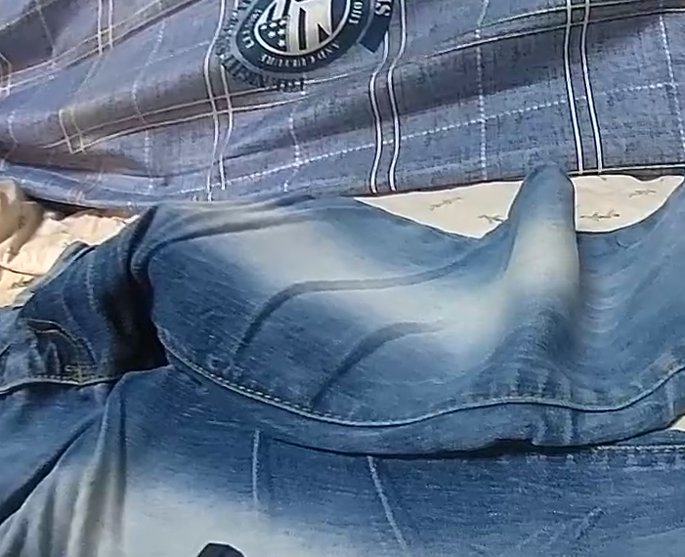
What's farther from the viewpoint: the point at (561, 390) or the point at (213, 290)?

point at (213, 290)

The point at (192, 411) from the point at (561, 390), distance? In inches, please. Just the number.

6.8

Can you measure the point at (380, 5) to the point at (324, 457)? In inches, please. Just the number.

15.8

